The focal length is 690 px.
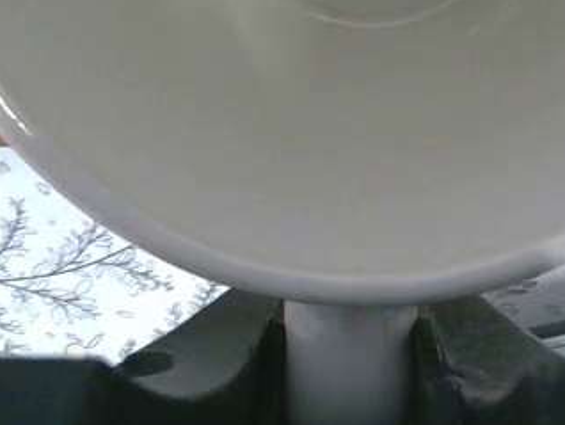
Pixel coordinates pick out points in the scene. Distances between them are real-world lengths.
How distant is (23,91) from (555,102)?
6.0 cm

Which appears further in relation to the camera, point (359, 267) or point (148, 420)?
point (359, 267)

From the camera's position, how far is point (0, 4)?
7.5 centimetres

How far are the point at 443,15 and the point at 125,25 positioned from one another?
2.20 inches

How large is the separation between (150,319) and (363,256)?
0.204m

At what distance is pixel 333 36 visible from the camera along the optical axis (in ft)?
0.385

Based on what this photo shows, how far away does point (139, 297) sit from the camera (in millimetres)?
263

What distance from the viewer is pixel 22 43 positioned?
0.248 ft

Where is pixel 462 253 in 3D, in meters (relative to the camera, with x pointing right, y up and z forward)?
(0.018, -0.004, 0.070)

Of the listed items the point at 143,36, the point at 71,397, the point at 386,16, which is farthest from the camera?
the point at 386,16

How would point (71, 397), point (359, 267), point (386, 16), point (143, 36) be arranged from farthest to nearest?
point (386, 16), point (143, 36), point (359, 267), point (71, 397)

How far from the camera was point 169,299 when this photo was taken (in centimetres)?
26.1

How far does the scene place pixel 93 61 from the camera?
0.083 meters

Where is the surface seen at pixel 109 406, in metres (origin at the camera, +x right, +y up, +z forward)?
(-0.008, -0.009, 0.035)

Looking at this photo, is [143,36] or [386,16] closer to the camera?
[143,36]

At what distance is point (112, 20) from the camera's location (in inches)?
3.51

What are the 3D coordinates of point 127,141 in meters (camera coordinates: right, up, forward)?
(-0.017, 0.008, 0.078)

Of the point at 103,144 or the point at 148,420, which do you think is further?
the point at 103,144

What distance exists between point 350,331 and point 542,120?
0.038m

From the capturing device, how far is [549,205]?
0.069 metres

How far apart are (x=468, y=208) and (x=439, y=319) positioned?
0.069 feet

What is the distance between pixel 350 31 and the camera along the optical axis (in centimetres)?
11.9
